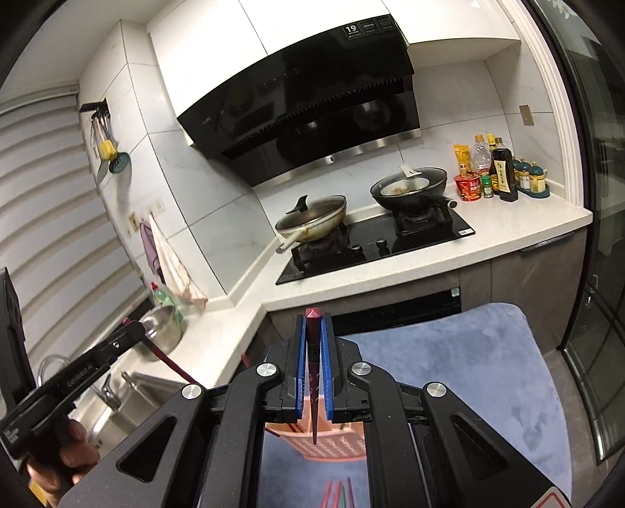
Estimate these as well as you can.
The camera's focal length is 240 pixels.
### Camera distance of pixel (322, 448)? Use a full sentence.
Seen from the camera, pixel (322, 448) lies at a depth of 30.0 cm.

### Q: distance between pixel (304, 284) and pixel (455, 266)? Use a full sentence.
Pixel (455, 266) lies at a distance from pixel (304, 284) of about 51.6 cm.

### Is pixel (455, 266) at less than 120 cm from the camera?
yes

